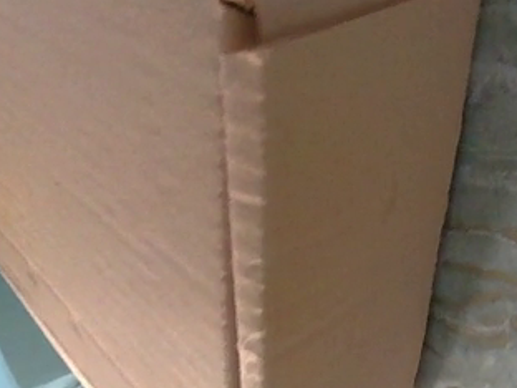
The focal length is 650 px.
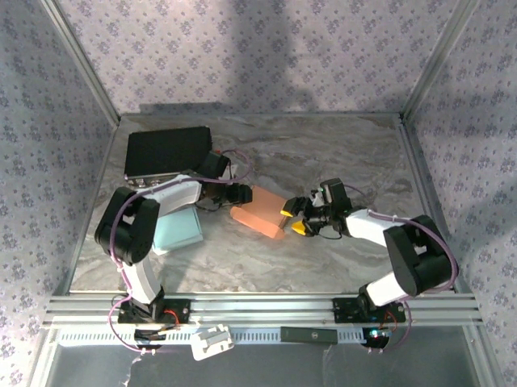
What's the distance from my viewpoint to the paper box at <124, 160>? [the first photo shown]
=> Approximately 3.9 in.
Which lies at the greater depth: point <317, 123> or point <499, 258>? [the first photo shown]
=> Point <499, 258> is more distant.
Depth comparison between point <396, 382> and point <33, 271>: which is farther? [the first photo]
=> I think point <33, 271>.
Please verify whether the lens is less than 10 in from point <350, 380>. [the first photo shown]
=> yes
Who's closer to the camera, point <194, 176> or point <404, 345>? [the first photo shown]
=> Should be point <194, 176>.
